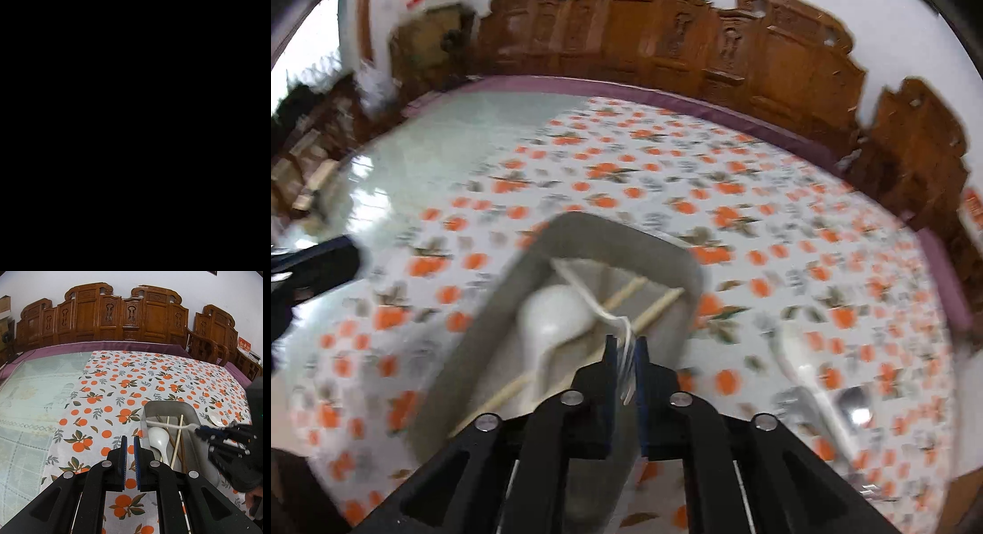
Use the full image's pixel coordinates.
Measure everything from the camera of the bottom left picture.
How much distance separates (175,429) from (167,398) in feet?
0.373

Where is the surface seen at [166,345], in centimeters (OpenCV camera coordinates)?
(34.4, -57.1, 110.8)

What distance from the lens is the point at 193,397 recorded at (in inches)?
15.09

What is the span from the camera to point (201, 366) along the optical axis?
592 millimetres

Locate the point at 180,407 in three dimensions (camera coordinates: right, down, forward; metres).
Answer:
(0.117, 0.011, 0.285)

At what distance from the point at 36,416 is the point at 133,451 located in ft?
0.941

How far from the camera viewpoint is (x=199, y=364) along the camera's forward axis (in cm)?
60.3

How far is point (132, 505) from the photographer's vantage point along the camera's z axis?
0.522 ft

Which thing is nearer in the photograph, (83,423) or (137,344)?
(83,423)

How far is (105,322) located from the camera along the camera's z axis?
103.6cm

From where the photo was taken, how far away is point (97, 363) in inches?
19.60

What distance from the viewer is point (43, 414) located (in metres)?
0.289

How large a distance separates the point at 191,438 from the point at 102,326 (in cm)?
123.7

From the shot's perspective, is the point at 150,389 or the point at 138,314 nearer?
the point at 150,389

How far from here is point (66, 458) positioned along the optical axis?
0.688ft

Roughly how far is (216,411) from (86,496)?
1.395ft

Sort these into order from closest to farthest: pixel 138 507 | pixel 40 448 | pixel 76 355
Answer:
pixel 138 507, pixel 40 448, pixel 76 355

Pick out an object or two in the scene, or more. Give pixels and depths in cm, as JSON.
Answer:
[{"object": "white spoon", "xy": [159, 439], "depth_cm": 23.4}, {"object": "orange-print cloth", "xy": [123, 384], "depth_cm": 39.9}, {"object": "tray", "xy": [169, 405], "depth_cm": 28.4}]
